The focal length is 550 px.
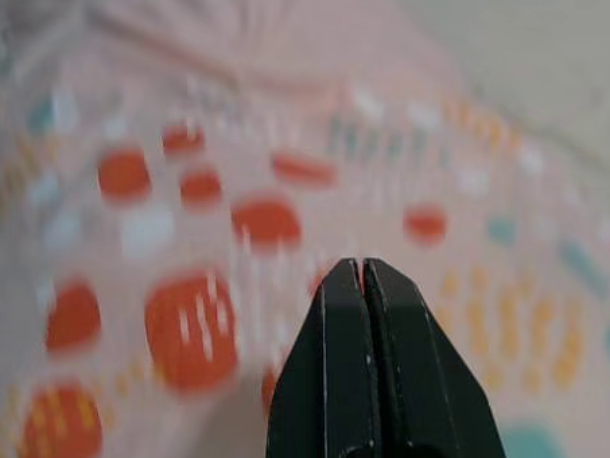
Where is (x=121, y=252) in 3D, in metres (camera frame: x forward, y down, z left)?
(0.224, 0.009, 0.075)

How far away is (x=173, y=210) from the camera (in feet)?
0.77

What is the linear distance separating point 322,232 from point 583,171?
1.204 feet

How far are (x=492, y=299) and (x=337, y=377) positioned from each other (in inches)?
5.94

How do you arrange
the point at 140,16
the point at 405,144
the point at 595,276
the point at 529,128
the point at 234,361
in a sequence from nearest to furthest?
the point at 234,361
the point at 595,276
the point at 405,144
the point at 140,16
the point at 529,128

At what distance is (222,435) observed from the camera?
6.93 inches

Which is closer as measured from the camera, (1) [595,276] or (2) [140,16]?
(1) [595,276]

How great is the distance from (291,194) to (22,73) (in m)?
0.24

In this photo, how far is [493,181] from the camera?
0.27 m

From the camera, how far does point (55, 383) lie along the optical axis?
197mm

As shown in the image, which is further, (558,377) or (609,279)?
(609,279)

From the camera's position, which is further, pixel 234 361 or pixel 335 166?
pixel 335 166

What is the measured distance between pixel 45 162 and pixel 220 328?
5.87 inches

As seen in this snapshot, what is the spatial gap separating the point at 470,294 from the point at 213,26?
0.27 meters

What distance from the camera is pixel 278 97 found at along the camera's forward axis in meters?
0.31

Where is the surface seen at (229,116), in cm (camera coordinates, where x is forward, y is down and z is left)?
(29.0, -6.0, 4.0)

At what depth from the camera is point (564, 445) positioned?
0.587 ft

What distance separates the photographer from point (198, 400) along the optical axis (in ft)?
0.60

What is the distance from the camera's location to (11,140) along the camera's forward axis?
1.045ft

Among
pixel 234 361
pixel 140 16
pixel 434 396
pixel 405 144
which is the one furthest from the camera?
pixel 140 16

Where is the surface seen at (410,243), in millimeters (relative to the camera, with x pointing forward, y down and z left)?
(225, 6, -43)

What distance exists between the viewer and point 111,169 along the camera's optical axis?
0.26m
